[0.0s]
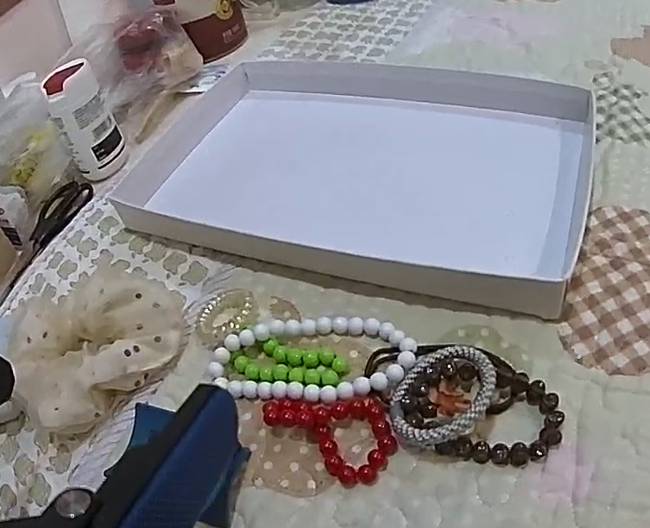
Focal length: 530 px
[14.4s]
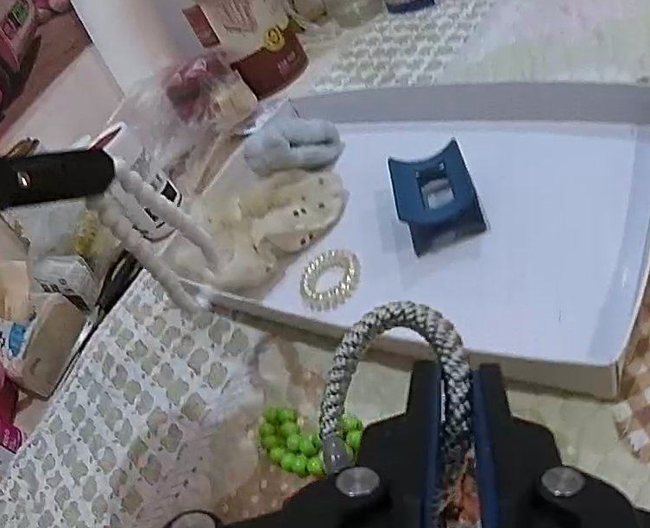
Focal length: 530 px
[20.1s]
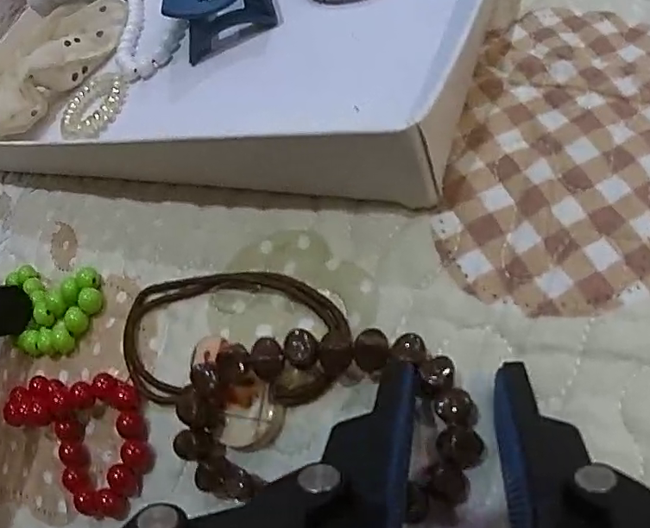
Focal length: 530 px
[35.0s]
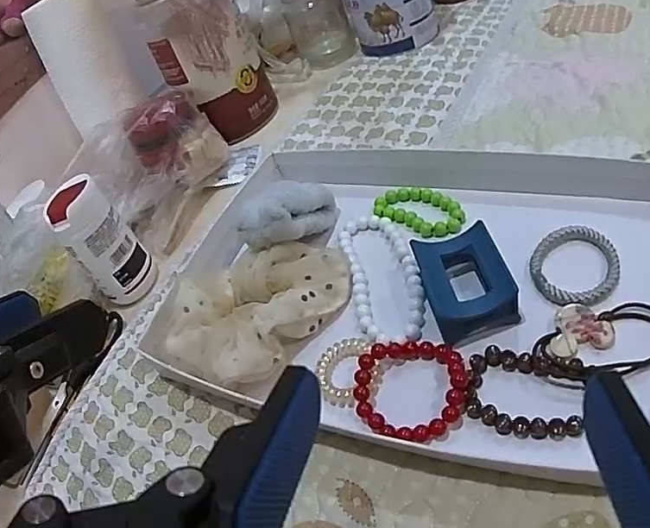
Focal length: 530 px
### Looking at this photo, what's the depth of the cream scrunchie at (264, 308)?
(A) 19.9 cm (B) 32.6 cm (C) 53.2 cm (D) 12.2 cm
(B) 32.6 cm

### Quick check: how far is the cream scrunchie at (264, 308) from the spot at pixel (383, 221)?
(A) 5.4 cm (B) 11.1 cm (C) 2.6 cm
(B) 11.1 cm

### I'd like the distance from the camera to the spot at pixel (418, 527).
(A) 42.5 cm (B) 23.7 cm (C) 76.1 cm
(B) 23.7 cm

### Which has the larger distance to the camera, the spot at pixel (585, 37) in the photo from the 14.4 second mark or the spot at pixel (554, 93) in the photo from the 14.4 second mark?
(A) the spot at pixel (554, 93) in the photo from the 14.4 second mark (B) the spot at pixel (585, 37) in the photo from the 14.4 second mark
(B) the spot at pixel (585, 37) in the photo from the 14.4 second mark

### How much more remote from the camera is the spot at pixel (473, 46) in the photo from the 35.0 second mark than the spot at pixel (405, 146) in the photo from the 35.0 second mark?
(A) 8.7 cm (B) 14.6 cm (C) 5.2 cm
(A) 8.7 cm

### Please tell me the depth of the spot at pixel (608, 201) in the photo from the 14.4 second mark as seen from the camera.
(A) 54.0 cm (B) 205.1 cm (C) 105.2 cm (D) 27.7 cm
(D) 27.7 cm

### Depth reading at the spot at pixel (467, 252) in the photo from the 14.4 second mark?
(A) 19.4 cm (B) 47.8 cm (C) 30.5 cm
(C) 30.5 cm

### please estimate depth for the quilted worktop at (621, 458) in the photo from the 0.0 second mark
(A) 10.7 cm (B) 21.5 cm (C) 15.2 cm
(B) 21.5 cm

